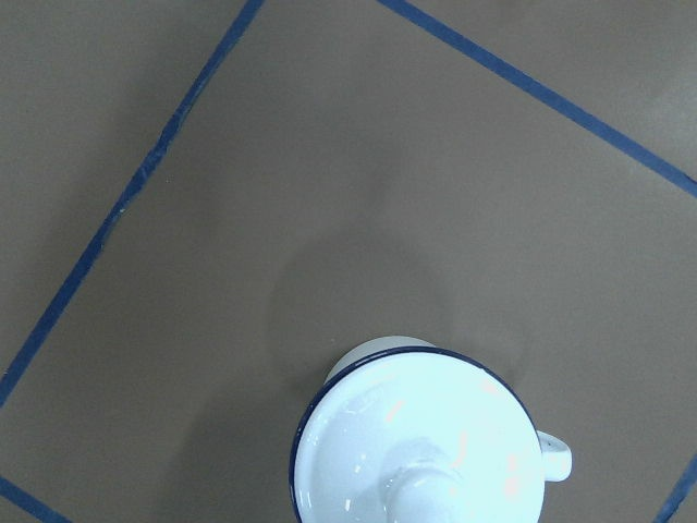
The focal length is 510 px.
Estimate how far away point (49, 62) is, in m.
0.328
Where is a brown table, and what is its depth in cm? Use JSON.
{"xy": [359, 163], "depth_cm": 32.3}
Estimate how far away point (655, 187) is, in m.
0.321
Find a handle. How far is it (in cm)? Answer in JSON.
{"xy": [553, 454], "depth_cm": 25.7}
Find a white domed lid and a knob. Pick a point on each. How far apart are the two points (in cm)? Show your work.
White domed lid: pixel (424, 430), depth ≈ 21.2 cm
Knob: pixel (419, 497), depth ≈ 19.5 cm
Offset in the image plane ≈ 2.0 cm
Depth offset = 21.2 − 19.5 = 1.7 cm
Straight-line distance = √(offset in the image plane² + depth offset²) = √(2.0² + 1.7²) = 2.6 cm
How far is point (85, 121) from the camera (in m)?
0.325
